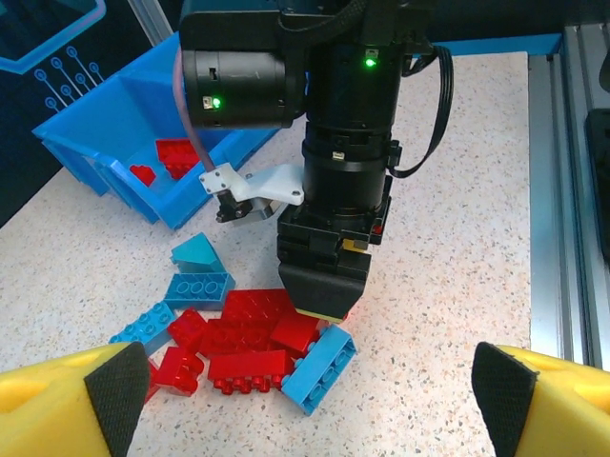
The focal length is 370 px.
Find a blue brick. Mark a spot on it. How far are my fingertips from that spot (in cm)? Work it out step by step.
Where the fingertips would meet: pixel (310, 364), depth ≈ 9.3 cm
Blue brick: pixel (329, 356), depth ≈ 27.9 cm
Forward = object depth − fingertip depth = 27.9 − 9.3 = 18.6 cm
Right of the fingertips ≈ 1.7 cm
Down from the fingertips ≈ 6.3 cm
Straight-line distance = √(forward² + right² + down²) = √(18.6² + 1.7² + 6.3²) = 19.7 cm
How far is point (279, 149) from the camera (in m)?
0.514
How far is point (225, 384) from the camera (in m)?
0.292
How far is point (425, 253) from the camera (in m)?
0.352
